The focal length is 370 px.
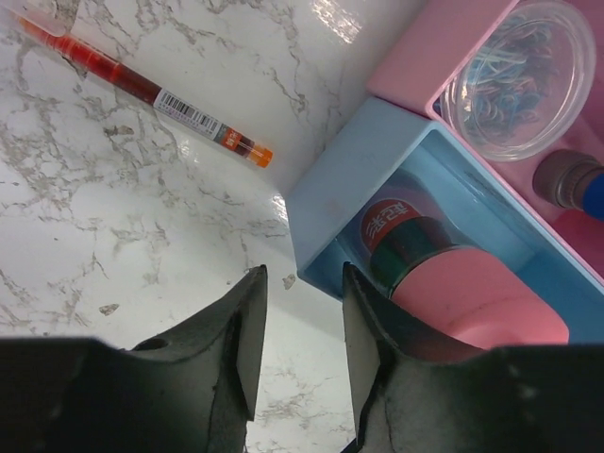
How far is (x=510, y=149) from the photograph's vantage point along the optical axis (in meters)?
0.16

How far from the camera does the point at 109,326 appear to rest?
0.21 m

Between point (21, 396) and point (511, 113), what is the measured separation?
180 millimetres

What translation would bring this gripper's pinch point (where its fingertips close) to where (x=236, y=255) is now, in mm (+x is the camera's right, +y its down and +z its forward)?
(-39, -3, 62)

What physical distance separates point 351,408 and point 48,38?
29.2cm

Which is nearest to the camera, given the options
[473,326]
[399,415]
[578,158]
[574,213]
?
[399,415]

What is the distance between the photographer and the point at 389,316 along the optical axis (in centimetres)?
9.2

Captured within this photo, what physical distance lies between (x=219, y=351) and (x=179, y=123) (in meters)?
0.14

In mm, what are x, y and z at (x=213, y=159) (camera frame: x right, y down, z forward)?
(-47, -34, 187)

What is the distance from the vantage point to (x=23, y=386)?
0.03 meters

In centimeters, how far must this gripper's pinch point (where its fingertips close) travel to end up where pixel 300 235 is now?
1.9

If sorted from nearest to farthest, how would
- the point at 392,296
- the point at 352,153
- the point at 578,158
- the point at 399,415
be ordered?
1. the point at 399,415
2. the point at 392,296
3. the point at 352,153
4. the point at 578,158

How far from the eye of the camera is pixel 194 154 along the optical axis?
18.4 centimetres

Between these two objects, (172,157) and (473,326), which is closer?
(473,326)

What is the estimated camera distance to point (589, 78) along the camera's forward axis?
0.15m

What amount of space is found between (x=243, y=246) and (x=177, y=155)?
0.06 meters

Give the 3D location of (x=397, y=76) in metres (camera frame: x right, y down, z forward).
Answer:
(0.038, -0.064, 0.155)

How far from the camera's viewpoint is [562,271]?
223 millimetres

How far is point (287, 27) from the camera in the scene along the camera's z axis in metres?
0.17

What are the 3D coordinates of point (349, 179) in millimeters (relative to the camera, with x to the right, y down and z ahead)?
(17, -19, 149)

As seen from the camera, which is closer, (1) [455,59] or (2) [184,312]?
(1) [455,59]

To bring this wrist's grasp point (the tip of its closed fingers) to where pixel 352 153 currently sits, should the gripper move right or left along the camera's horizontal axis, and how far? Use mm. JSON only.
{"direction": "right", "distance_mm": 21}

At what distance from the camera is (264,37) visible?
0.17 m

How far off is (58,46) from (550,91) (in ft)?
0.67

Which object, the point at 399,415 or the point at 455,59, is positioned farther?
the point at 455,59

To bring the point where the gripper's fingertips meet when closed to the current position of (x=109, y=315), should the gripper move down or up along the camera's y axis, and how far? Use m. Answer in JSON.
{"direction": "down", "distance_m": 0.032}

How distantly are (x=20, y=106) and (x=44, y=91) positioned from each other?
1.3cm
